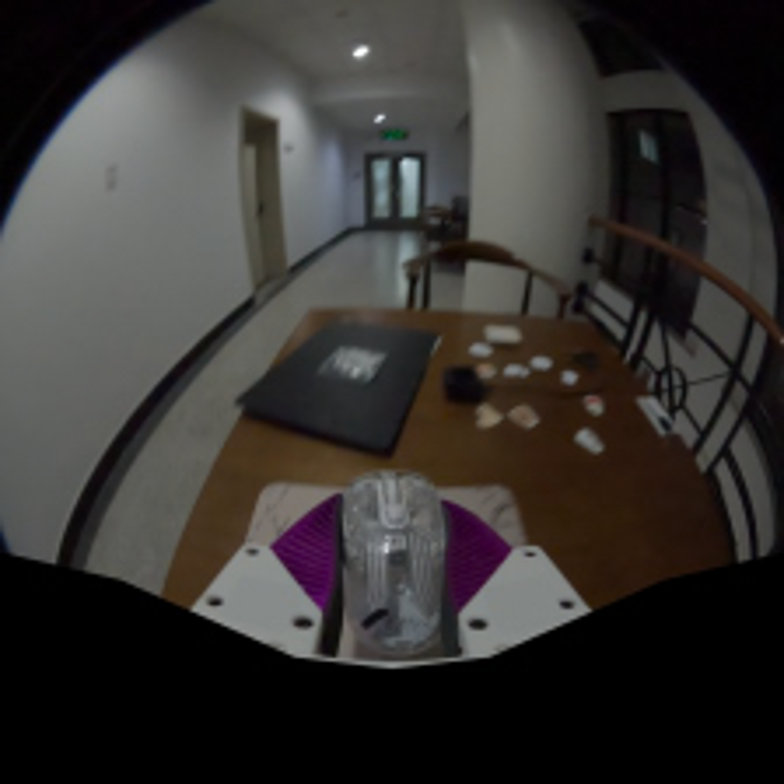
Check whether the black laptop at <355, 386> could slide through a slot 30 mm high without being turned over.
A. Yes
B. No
A. Yes
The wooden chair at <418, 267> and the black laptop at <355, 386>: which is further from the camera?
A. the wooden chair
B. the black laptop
A. the wooden chair
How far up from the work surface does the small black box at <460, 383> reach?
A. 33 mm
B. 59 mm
A. 33 mm
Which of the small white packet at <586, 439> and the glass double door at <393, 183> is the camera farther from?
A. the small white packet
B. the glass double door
B. the glass double door
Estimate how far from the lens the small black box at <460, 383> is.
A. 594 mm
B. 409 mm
B. 409 mm
